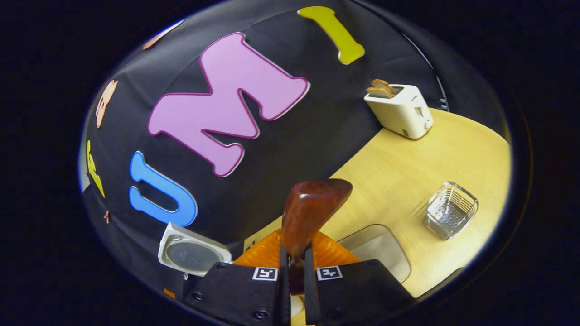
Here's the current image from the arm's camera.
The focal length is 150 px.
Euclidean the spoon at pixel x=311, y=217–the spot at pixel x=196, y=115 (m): 0.350
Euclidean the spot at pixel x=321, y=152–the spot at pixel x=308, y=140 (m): 0.068
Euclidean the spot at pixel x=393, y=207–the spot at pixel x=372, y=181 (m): 0.125
